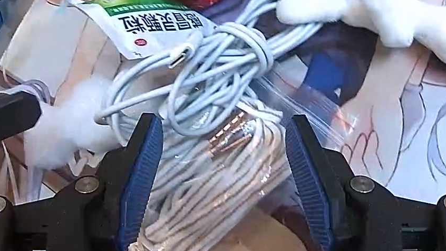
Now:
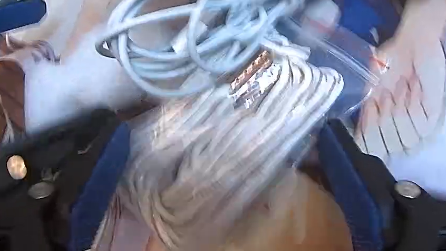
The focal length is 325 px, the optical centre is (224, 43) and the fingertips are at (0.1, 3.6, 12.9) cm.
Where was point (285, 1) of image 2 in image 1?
[257, 66]
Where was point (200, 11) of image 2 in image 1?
[177, 88]
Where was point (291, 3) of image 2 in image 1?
[261, 68]
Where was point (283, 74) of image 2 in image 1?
[256, 136]
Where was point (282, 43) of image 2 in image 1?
[257, 106]
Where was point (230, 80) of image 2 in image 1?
[209, 137]
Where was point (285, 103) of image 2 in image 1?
[257, 160]
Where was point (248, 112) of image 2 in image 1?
[223, 166]
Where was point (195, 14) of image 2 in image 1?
[173, 91]
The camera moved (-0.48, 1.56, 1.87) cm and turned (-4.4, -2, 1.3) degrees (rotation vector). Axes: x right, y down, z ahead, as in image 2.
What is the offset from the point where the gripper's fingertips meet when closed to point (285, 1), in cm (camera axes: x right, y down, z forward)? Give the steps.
In image 1: (257, 66)
Lens distortion: small
Corrected for the turn = (257, 66) rotated by (4.4, 2, -1.3) degrees = (269, 40)
Shift in y = 40 − 1 = 39 px
Pixels from centre = 40 − 43 = -3 px
Depth = (focal length × move down − pixels from centre × move ahead) / shift = (325 × 1.56 − (-3) × 1.87) / 39 = (507 − (-5.61)) / 39 = 512.61 / 39 = 13.1 cm
Right of the camera = (x − centre x) × depth / focal length = (285 − 224) × 13.1 / 325 = 2.5 cm
Down from the camera = (y − centre y) × depth / focal length = (1 − 43) × 13.1 / 325 = -1.7 cm
Offset = (right, down, depth) − fingertips = (2.5, -1.7, 13.1) − (0.1, 3.6, 12.9) = (2.4, -5.3, 0.2) cm
Between the fingers? no
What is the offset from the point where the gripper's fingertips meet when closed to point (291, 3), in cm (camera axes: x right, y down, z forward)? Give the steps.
In image 1: (261, 68)
Lens distortion: small
Corrected for the turn = (261, 68) rotated by (4.4, 2, -1.3) degrees = (273, 42)
Shift in y = 42 − 3 = 39 px
Pixels from centre = 42 − 43 = -1 px
Depth = (focal length × move down − pixels from centre × move ahead) / shift = (325 × 1.56 − (-1) × 1.87) / 39 = (507 − (-1.87)) / 39 = 508.87 / 39 = 13.0 cm
Right of the camera = (x − centre x) × depth / focal length = (291 − 224) × 13.0 / 325 = 2.7 cm
Down from the camera = (y − centre y) × depth / focal length = (3 − 43) × 13.0 / 325 = -1.6 cm
Offset = (right, down, depth) − fingertips = (2.7, -1.6, 13.0) − (0.1, 3.6, 12.9) = (2.6, -5.2, 0.1) cm
Between the fingers? no
